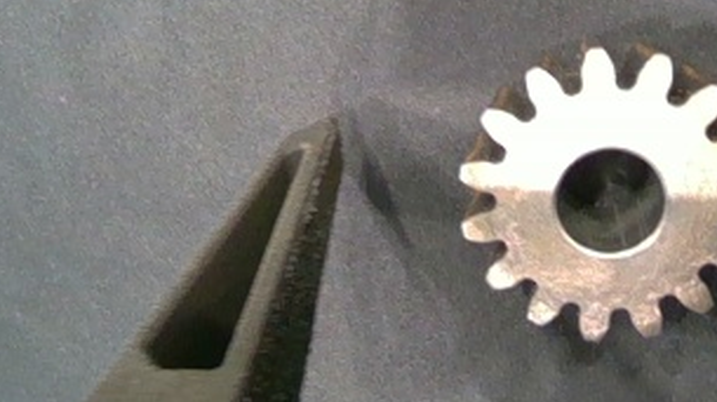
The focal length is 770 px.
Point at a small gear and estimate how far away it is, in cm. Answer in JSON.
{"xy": [619, 198], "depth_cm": 12.1}
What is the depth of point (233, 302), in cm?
9.0
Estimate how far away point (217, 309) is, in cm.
8.8
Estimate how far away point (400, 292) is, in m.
0.139
